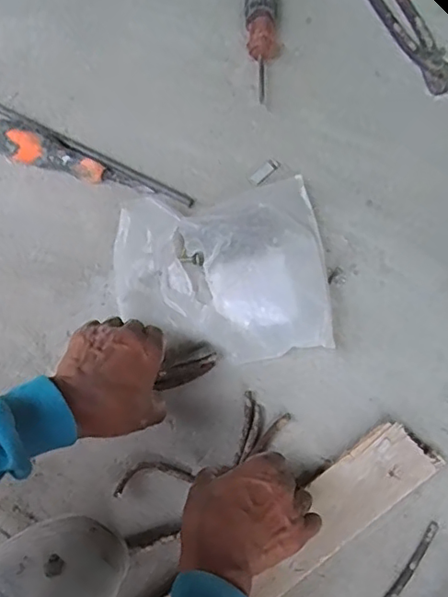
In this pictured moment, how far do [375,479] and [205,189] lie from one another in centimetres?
32.0

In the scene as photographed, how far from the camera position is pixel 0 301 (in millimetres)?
541

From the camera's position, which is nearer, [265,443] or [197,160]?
[265,443]

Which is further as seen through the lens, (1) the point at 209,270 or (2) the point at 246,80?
(2) the point at 246,80

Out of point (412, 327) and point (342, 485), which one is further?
point (412, 327)

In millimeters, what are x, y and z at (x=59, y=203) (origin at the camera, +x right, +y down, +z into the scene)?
(-163, -93, 575)

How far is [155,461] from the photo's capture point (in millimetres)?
504

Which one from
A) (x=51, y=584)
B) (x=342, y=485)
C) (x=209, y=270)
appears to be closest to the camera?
(x=51, y=584)

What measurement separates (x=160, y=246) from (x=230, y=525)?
265 millimetres

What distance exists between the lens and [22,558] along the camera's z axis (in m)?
0.436

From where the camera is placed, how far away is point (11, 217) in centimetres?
56.9

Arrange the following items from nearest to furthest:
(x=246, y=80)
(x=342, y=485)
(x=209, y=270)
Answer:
(x=342, y=485) → (x=209, y=270) → (x=246, y=80)

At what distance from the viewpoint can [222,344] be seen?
53.7 cm

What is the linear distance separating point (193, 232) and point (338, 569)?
328 millimetres

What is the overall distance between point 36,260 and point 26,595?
11.84 inches

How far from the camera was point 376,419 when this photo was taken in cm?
52.3

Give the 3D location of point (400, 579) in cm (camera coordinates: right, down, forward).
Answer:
(15.5, 24.6, 48.2)

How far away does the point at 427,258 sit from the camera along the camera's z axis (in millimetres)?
571

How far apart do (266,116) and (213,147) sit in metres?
0.064

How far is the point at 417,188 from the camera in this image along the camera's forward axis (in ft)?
1.931

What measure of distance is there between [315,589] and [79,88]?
1.751 ft

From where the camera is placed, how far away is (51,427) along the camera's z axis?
38.6 cm

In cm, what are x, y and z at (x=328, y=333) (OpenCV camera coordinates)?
(9.6, 3.2, 52.3)
